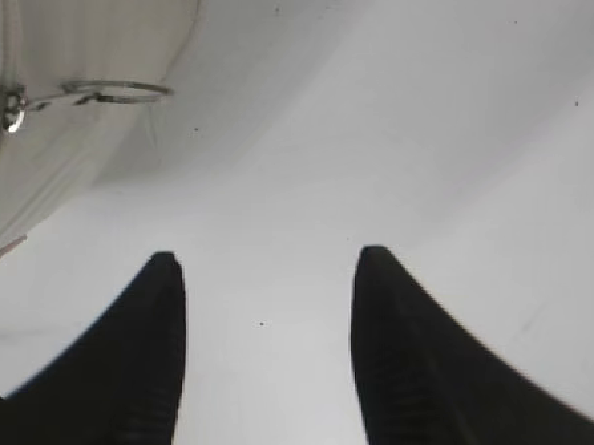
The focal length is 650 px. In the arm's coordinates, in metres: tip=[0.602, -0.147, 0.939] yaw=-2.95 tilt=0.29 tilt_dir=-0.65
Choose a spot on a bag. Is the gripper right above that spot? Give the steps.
Bag: pixel (20, 4)
Going straight down, the gripper lands at: (336, 147)
Gap right in the image ≈ -0.061 m
Gap up in the image ≈ 0.056 m
Image right, in the arm's axes = (cos(yaw), sin(yaw)) = (cos(-2.95), sin(-2.95)) = (-0.982, -0.190)
Image up, in the arm's axes = (-sin(yaw), cos(yaw)) = (0.190, -0.982)
Move = gap right * image right + gap up * image up = -0.061 * (-0.982, -0.190) + 0.056 * (0.190, -0.982) = (0.071, -0.043) m
Target = tip + move = (0.602, -0.147) + (0.071, -0.043) = (0.673, -0.190) m
Distance to move = sqrt(0.071^2 + (-0.043)^2) = 0.083 m
Lined up (within 0.02 m)? 0.083 >= 0.02, so no
